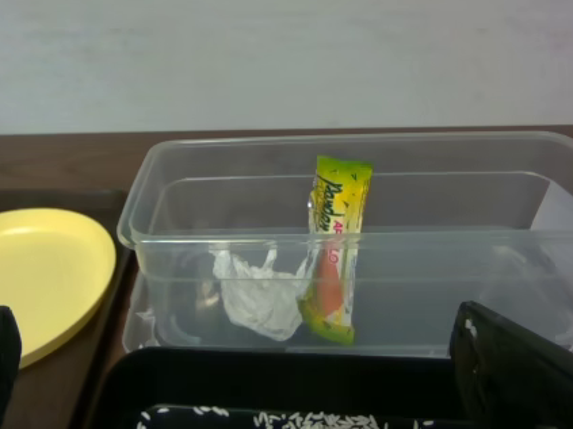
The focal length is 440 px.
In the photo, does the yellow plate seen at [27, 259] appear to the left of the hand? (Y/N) Y
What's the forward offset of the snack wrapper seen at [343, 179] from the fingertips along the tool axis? 22.7 centimeters
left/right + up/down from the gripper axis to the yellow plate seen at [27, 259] left 17.5 centimeters, down 14.8 centimeters
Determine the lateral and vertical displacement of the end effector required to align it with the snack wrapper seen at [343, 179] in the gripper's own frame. right 8.5 centimeters, down 6.1 centimeters
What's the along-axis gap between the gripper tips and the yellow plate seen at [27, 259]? 24.7 centimeters
